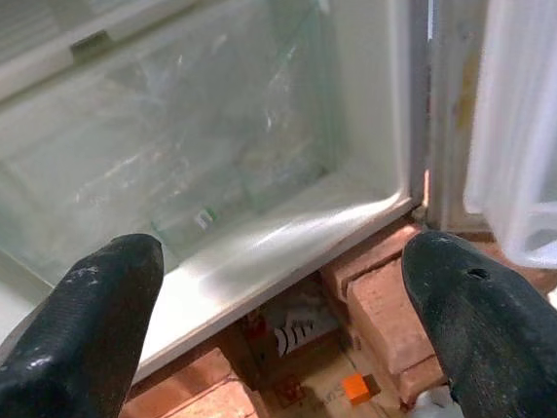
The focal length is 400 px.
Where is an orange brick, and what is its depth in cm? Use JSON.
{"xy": [382, 312], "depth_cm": 38.3}
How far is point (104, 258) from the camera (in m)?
0.077
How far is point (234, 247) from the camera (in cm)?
40.9
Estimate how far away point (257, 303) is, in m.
0.389
